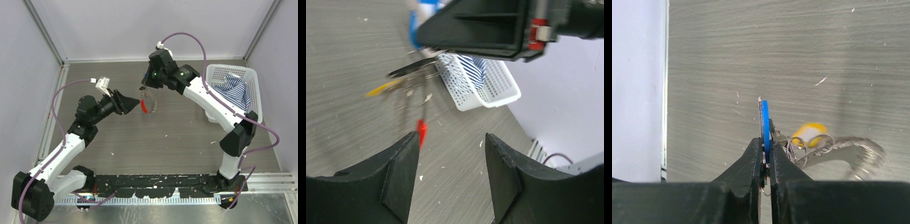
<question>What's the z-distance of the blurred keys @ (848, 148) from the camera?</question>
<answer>371 millimetres.</answer>
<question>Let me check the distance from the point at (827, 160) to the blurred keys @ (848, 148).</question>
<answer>43 millimetres.</answer>
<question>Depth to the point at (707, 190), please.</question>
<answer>34 millimetres.</answer>
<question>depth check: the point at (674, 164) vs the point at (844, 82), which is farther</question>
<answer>The point at (674, 164).</answer>
